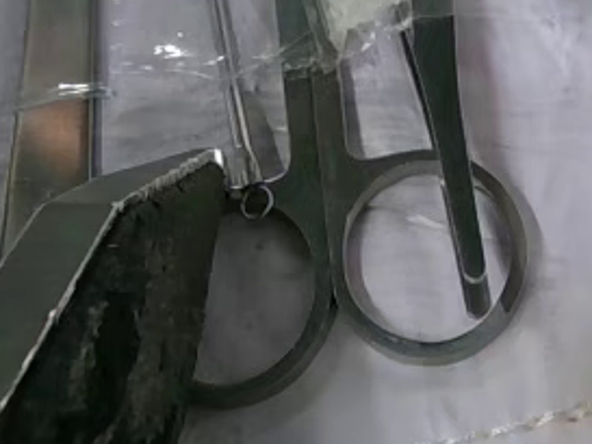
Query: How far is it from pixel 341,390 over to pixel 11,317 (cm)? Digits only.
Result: 3.7
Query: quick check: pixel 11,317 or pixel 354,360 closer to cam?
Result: pixel 11,317
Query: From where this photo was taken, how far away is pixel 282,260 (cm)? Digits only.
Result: 10.3
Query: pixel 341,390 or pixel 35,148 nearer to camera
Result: pixel 341,390
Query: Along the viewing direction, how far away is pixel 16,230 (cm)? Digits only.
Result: 10.8
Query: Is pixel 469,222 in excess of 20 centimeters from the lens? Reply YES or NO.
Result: NO.
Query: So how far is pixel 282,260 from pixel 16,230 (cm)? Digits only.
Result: 3.2
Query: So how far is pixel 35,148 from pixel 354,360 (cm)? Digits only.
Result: 5.2
